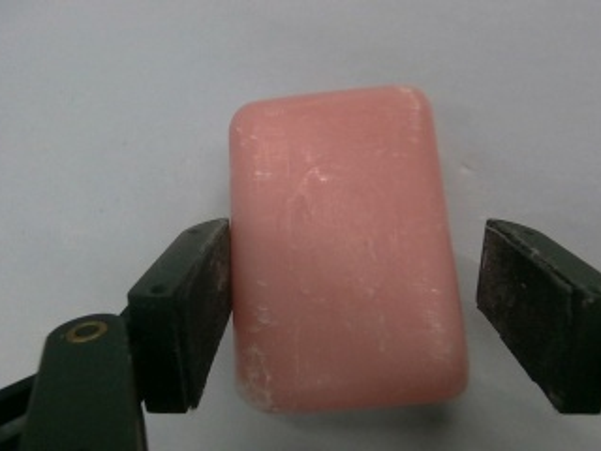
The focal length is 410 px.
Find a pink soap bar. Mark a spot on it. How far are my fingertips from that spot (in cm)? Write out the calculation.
Where the fingertips would meet: at (356, 249), depth ≈ 11.2 cm
Pink soap bar: at (348, 324), depth ≈ 7.8 cm
Ahead = object depth − fingertip depth = 7.8 − 11.2 = -3.4 cm
Right of the fingertips ≈ -0.4 cm
Down from the fingertips ≈ 1.2 cm
Total distance = √(ahead² + right² + down²) = √((-3.4)² + (-0.4)² + 1.2²) = 3.6 cm
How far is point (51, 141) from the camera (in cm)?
13.6
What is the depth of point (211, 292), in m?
0.08
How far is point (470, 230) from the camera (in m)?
0.12
